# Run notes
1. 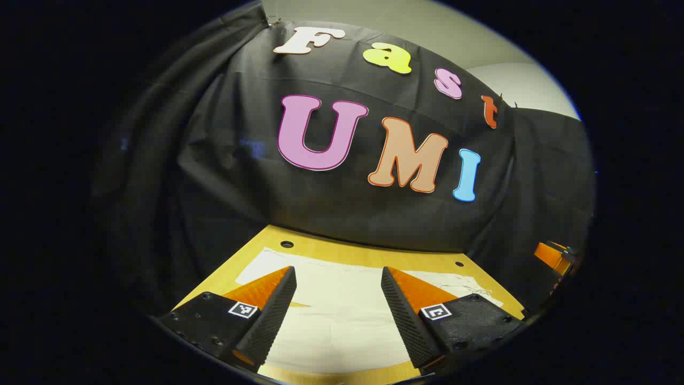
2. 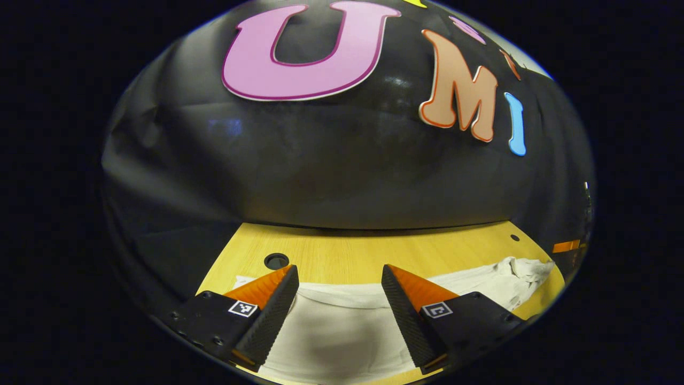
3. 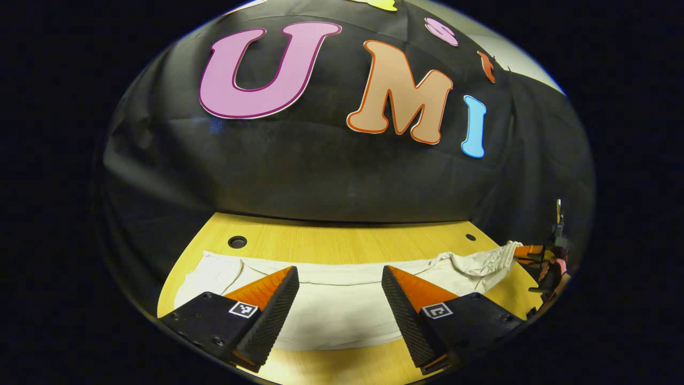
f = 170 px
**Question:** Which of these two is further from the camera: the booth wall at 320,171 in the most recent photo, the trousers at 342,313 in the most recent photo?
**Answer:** booth wall

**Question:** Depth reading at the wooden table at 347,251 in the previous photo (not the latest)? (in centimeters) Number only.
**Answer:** 37.5

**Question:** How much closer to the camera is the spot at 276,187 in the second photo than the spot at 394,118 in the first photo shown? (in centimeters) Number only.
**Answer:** 17.8

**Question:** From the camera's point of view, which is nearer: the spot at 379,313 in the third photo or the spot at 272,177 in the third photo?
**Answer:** spot at 379,313 in the third photo

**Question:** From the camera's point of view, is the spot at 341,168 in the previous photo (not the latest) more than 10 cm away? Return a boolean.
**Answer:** True

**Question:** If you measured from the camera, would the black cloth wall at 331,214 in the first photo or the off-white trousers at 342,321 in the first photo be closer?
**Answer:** off-white trousers

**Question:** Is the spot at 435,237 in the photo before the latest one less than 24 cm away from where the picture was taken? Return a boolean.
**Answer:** False

